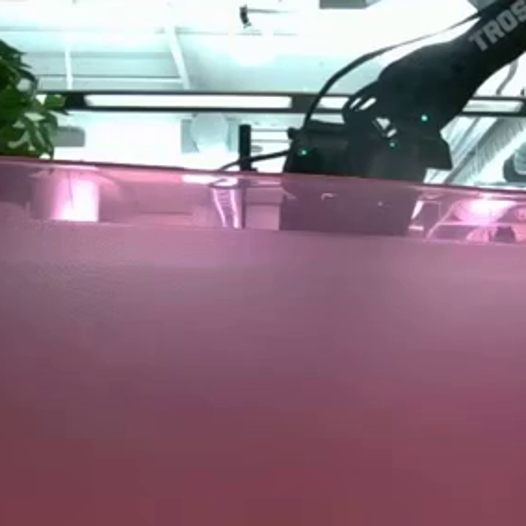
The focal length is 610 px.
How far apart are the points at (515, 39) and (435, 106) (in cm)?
8.1
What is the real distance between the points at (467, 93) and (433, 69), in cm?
4.7
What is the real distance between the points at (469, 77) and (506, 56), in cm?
3.8
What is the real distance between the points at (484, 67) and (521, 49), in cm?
3.6
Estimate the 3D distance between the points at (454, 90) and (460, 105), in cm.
3.0
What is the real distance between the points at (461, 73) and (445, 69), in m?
0.015
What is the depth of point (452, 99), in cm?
54.4
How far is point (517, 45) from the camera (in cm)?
52.2
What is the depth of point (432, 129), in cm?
56.7
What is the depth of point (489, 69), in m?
0.538
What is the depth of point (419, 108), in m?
0.528
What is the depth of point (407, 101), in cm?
53.1
